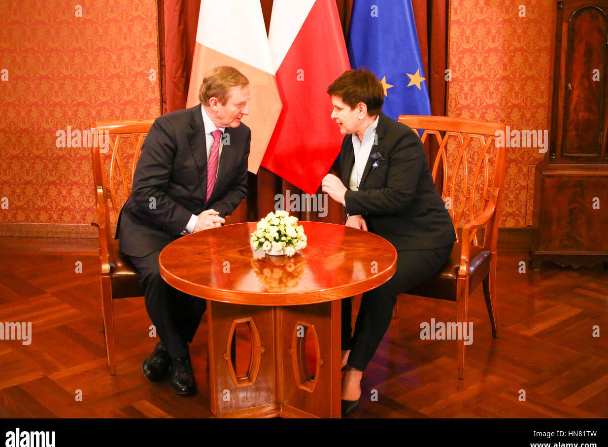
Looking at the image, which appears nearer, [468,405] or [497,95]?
[468,405]

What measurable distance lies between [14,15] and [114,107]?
3.04 feet

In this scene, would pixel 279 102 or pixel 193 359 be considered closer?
pixel 193 359

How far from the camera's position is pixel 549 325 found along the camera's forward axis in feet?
11.0

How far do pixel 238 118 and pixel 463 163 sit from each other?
1128mm

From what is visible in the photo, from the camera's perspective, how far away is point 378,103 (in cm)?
279

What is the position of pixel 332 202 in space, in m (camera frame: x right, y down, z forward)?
(0.18, -0.13, 4.07)

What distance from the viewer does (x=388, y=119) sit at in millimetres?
2859

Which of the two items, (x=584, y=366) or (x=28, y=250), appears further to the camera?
(x=28, y=250)

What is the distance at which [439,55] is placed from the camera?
398 centimetres

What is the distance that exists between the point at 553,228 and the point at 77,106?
128 inches

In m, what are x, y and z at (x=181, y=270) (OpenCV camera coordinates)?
(-0.41, 0.16, 2.25)

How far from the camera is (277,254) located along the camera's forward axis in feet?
7.90

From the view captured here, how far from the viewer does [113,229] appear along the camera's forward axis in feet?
15.7

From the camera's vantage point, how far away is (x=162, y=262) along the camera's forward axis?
2.34 meters

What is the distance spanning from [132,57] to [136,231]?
6.66ft

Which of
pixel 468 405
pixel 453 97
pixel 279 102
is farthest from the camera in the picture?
pixel 453 97

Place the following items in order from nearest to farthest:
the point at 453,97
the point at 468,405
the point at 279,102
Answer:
1. the point at 468,405
2. the point at 279,102
3. the point at 453,97

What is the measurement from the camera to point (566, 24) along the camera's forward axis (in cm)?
392

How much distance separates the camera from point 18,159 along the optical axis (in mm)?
4813

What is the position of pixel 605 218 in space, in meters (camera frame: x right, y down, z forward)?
(1.84, -0.03, 4.08)

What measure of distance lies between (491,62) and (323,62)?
1.29m

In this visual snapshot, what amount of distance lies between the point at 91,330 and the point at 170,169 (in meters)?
1.03
